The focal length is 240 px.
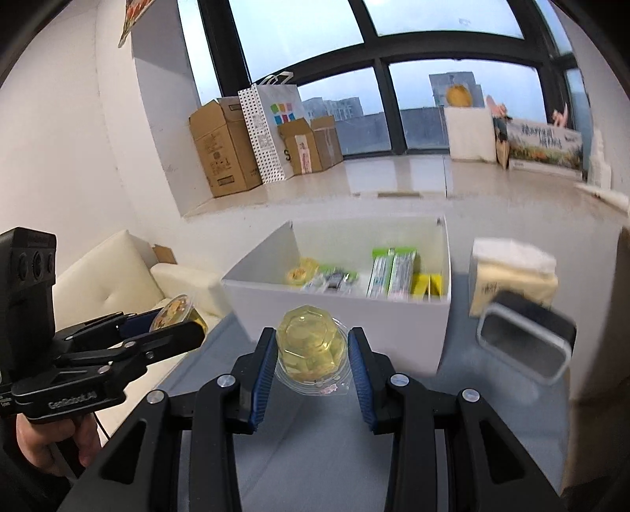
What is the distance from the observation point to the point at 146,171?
79.8cm

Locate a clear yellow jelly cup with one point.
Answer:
[311, 349]

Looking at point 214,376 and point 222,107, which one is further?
point 222,107

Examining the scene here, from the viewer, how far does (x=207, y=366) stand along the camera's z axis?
1.114 ft

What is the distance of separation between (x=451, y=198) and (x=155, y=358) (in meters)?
0.477

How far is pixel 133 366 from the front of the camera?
9.5 cm

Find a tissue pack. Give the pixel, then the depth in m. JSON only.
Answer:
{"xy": [511, 271], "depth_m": 0.230}

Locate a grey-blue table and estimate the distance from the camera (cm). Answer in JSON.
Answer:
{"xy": [326, 445], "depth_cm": 20.6}

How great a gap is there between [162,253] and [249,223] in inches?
30.56

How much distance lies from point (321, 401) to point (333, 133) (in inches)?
36.48

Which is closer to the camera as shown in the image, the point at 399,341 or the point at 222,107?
the point at 399,341

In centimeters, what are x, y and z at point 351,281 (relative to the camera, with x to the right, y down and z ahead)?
(6.9, 1.4, 41.0)

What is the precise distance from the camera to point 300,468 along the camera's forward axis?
0.188 metres

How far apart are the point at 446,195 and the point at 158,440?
1.593ft

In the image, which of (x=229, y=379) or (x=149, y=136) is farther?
(x=149, y=136)

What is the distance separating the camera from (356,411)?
23.4cm

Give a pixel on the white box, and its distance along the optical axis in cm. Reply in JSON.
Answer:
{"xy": [345, 310], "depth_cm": 23.6}

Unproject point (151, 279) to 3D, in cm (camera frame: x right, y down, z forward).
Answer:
(-87.0, 4.0, 112.0)

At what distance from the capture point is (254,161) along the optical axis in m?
0.833

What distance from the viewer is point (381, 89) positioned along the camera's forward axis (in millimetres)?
719

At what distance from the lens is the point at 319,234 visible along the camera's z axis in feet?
1.449
